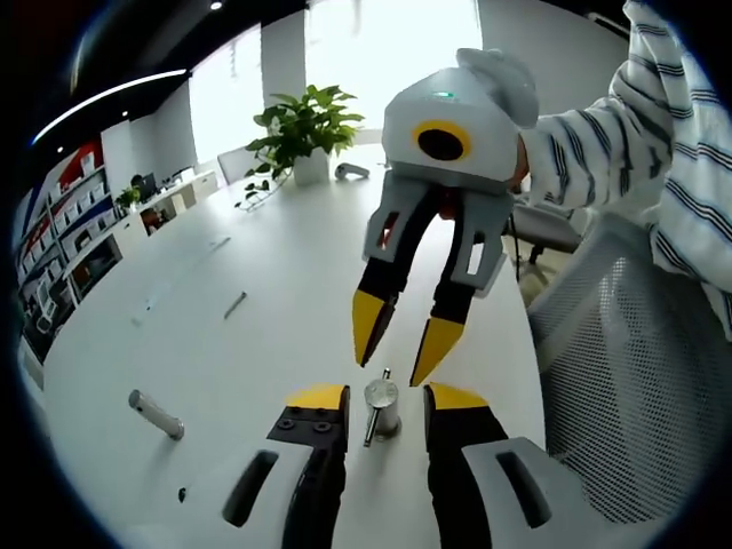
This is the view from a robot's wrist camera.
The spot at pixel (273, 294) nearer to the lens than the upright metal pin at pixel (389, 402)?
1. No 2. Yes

1

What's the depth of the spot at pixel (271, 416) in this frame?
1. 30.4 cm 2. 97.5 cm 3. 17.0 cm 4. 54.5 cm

3

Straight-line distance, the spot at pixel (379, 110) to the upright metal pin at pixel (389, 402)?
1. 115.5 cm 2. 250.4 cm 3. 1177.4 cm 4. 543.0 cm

2

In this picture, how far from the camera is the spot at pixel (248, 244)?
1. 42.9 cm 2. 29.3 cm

1

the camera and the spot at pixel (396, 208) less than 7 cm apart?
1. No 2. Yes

1

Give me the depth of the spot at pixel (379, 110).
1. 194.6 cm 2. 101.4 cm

1

